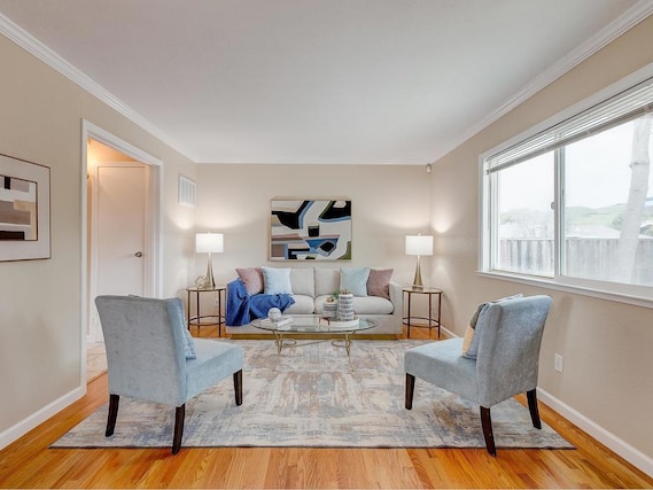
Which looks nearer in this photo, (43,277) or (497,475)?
(497,475)

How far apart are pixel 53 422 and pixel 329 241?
146 inches

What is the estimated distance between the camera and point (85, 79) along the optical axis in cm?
263

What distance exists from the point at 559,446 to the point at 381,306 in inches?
94.1

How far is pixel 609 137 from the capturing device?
7.40ft

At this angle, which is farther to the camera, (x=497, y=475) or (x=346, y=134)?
(x=346, y=134)

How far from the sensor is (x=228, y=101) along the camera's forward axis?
3.12 metres

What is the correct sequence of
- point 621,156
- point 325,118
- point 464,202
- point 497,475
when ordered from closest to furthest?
1. point 497,475
2. point 621,156
3. point 325,118
4. point 464,202

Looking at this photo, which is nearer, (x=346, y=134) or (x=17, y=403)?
(x=17, y=403)

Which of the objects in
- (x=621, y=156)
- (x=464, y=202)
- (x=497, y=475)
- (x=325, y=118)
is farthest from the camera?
(x=464, y=202)

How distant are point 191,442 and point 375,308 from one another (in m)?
2.70

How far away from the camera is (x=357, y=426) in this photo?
7.42 feet

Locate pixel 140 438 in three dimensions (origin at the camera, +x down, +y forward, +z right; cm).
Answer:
(115, 208, -111)

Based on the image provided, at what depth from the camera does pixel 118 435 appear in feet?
6.91

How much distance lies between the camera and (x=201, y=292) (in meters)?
4.69

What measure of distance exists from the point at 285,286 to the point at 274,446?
2.77 m

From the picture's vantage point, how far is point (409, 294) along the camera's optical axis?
15.3 feet

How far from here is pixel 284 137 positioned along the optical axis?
415 cm

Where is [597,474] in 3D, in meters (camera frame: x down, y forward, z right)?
(1.17, 1.86, 1.38)

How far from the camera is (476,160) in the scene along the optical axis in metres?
3.86

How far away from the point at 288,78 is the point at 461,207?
259cm

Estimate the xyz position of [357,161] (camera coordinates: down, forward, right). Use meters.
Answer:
(-1.24, 5.24, 0.45)

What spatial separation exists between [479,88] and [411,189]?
2473mm
